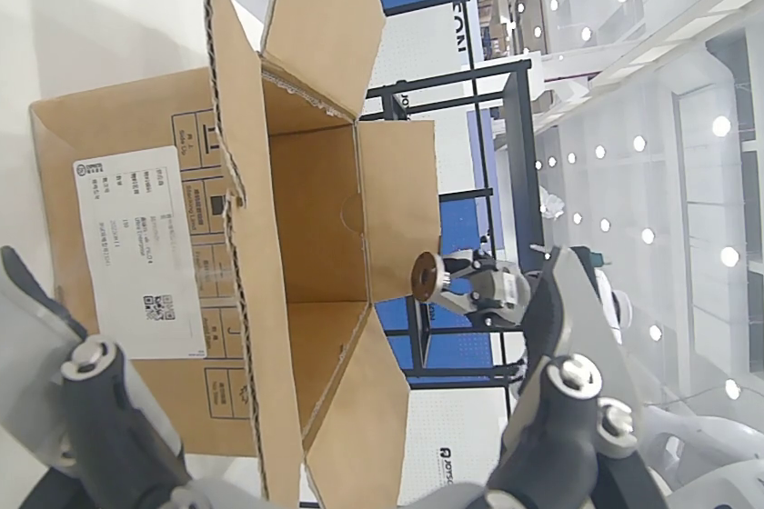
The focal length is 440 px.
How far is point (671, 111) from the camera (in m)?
4.434
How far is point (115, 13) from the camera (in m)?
0.356
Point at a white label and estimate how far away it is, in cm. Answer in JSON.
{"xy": [134, 224], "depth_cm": 26.5}
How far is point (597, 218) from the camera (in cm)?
582.2
